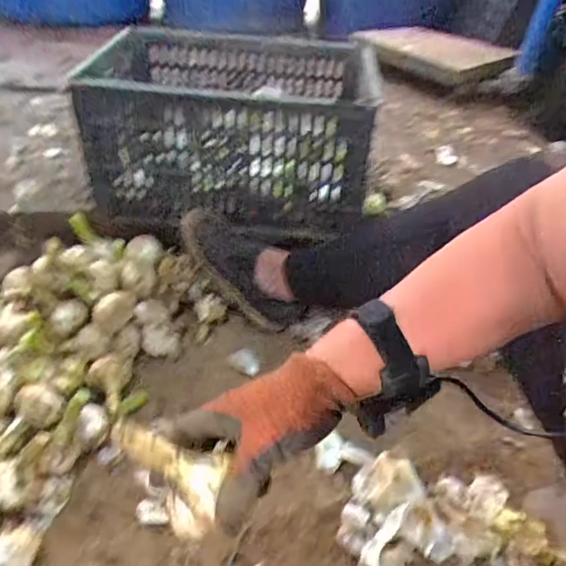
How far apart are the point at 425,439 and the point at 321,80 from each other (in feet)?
2.02

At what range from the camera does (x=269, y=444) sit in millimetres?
315

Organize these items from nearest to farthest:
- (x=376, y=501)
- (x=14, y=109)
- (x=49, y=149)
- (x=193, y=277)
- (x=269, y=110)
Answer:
(x=376, y=501) → (x=269, y=110) → (x=193, y=277) → (x=49, y=149) → (x=14, y=109)

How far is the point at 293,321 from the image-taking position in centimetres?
76.6

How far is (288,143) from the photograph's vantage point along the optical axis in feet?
2.31

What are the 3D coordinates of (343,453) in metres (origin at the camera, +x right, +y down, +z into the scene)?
(0.073, 0.206, 0.599)

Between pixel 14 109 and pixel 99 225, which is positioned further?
pixel 14 109

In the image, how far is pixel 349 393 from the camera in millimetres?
343

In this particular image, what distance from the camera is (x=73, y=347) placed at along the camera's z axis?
0.65 meters

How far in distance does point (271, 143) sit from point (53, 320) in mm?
383

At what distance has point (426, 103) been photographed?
128.5 cm

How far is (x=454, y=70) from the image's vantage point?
4.207 ft

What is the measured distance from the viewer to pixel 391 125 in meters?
1.17

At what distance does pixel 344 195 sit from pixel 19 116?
0.74 m

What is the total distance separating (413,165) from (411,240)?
0.825 ft

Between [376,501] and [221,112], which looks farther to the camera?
[221,112]

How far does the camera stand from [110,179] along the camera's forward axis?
75.4 cm

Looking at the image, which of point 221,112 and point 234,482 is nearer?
point 234,482

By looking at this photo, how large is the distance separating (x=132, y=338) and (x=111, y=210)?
0.22 meters

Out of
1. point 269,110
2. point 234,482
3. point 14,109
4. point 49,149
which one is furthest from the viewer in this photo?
point 14,109

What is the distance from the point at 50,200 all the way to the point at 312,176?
0.45 meters

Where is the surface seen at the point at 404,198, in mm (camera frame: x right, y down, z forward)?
(221, -155, 912)

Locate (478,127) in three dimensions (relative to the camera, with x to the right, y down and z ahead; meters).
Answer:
(0.500, -0.397, 1.274)
